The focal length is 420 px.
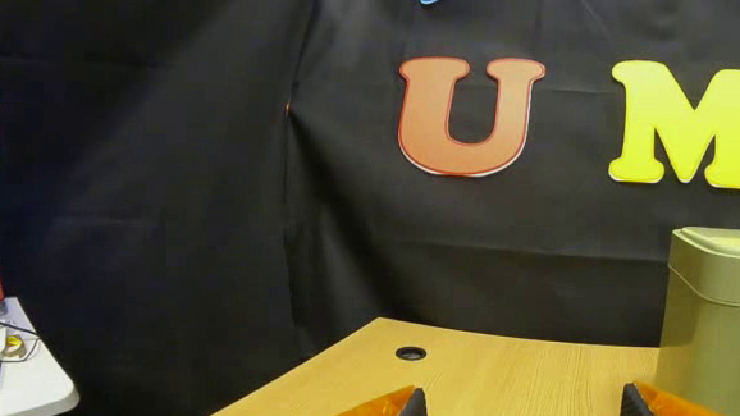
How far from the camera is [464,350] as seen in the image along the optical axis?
616 mm

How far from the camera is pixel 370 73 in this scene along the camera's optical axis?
34.33 inches

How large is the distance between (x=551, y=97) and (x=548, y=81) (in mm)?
42

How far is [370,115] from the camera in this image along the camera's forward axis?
85.4 cm

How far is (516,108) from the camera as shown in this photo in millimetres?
744

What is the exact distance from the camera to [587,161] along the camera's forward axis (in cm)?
67.6

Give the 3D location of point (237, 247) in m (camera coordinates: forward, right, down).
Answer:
(0.829, -0.285, 0.086)

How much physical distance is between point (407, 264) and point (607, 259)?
389 millimetres

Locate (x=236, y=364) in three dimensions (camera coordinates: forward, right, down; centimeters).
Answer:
(81.0, -32.2, 36.2)

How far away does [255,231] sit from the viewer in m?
0.858

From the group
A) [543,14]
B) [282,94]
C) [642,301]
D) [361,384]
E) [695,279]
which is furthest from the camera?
[282,94]

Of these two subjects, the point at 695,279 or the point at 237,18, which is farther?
the point at 237,18

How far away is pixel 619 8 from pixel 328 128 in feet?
2.236

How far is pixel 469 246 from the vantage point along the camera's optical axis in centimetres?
75.6

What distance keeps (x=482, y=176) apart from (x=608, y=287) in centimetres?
34.1

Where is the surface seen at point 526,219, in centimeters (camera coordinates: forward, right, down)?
(71.2, 28.7, 2.4)

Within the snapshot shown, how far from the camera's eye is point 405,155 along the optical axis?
824mm

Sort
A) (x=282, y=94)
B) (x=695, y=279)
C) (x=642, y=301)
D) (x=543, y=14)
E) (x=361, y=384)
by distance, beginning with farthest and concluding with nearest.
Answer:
(x=282, y=94) > (x=543, y=14) > (x=642, y=301) > (x=361, y=384) > (x=695, y=279)

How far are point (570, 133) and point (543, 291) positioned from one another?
1.141ft

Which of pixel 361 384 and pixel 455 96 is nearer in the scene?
pixel 361 384

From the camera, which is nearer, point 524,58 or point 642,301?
point 642,301

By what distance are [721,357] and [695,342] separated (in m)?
0.029

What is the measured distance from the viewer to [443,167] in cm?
79.1
